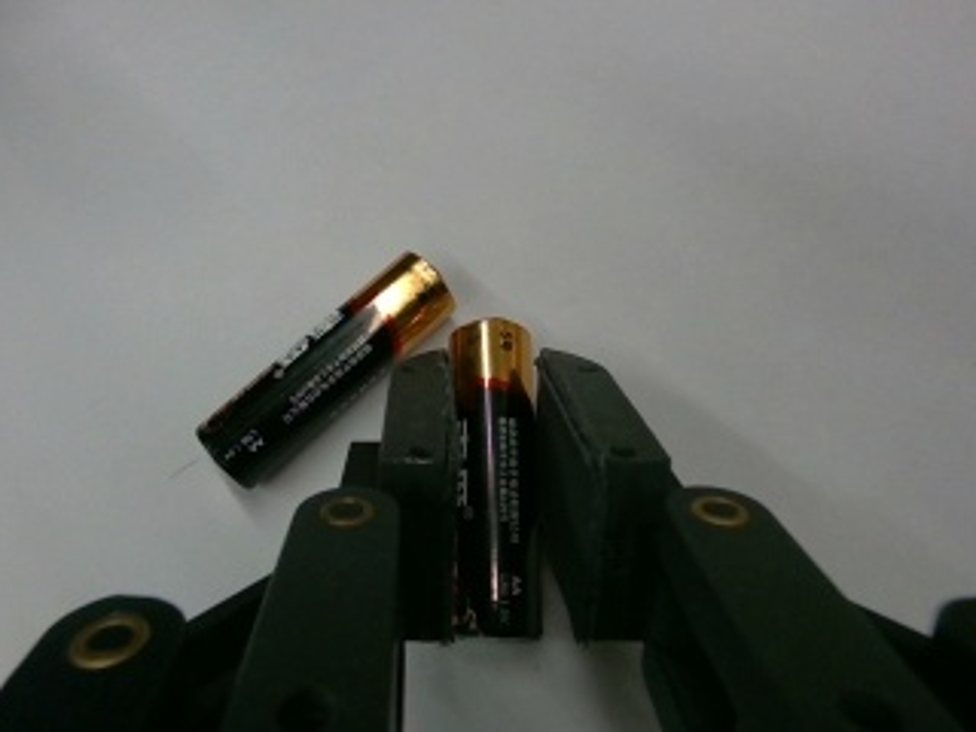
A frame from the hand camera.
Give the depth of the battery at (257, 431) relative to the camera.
Looks like 107 mm.
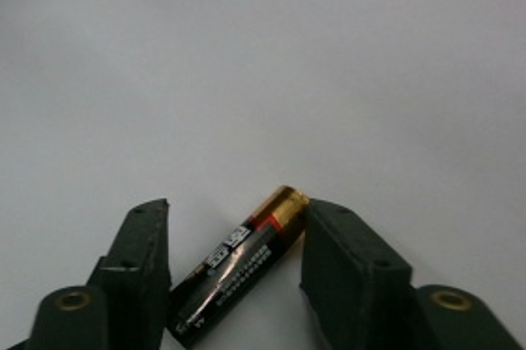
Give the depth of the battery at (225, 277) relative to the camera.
Looks like 99 mm.
